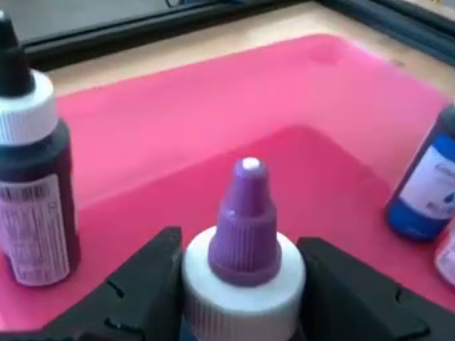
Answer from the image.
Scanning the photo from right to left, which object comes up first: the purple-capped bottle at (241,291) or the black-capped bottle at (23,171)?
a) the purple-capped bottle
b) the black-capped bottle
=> a) the purple-capped bottle
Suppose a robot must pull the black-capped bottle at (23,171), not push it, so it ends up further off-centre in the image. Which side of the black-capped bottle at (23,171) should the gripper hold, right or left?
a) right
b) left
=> b) left
